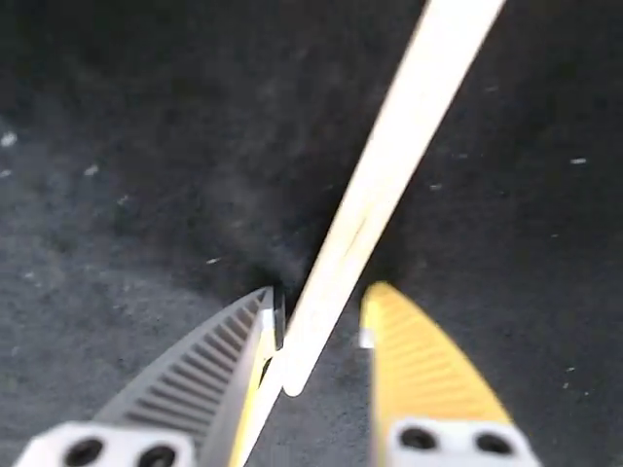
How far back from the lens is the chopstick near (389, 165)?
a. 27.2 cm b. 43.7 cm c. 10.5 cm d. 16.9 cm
c
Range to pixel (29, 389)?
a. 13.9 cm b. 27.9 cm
a
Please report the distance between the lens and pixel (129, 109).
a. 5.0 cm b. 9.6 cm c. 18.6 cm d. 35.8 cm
b
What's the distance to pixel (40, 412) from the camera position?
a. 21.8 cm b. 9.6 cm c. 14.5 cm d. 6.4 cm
c
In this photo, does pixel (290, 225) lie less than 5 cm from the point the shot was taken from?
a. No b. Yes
a
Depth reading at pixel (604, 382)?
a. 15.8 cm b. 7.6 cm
a
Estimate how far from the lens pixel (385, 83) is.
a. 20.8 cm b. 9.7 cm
b
